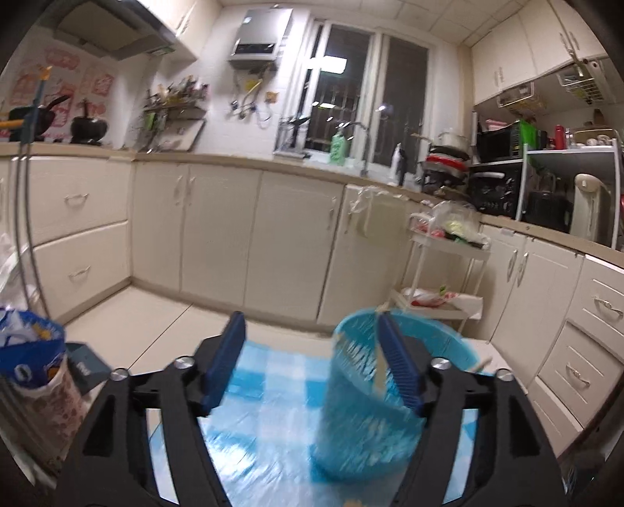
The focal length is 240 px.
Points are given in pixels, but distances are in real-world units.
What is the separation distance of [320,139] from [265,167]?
781 millimetres

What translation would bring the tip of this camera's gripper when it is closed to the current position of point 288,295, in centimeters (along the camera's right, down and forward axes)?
(-10.4, 16.8, 101.2)

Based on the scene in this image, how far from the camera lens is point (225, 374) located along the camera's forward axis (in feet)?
0.267

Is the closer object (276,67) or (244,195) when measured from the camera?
(244,195)

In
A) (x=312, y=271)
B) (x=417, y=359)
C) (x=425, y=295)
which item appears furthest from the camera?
(x=312, y=271)

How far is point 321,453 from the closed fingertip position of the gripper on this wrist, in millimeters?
164

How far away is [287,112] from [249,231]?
0.982 meters

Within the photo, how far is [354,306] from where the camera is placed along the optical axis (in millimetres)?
1127

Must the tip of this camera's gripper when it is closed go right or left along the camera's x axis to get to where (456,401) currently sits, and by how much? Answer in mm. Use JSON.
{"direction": "right", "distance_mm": 45}

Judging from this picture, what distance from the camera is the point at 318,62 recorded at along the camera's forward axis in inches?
56.08

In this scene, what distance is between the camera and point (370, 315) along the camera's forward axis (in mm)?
218

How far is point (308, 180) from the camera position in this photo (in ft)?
3.324

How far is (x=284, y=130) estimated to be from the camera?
4.967 feet

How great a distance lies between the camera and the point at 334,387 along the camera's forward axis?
150mm

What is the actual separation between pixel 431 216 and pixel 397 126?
106.8 centimetres

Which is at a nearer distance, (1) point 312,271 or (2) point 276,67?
(1) point 312,271

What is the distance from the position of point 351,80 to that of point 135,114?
1.690 metres

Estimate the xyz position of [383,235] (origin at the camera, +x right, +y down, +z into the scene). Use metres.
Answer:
(0.298, -0.074, 0.954)

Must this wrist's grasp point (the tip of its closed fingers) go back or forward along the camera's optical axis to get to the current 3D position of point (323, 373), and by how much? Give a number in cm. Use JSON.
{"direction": "forward", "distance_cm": 20.6}

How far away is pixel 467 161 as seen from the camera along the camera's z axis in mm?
1241

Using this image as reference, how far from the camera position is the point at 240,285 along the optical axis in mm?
1141

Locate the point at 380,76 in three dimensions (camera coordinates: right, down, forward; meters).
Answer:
(0.542, -1.369, 1.434)

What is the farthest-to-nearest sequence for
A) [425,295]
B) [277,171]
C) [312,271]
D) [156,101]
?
[156,101], [312,271], [277,171], [425,295]

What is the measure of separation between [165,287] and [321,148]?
1.369m

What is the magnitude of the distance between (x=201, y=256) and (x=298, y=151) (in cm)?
98.1

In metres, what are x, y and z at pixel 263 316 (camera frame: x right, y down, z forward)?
(-0.241, 0.321, 1.179)
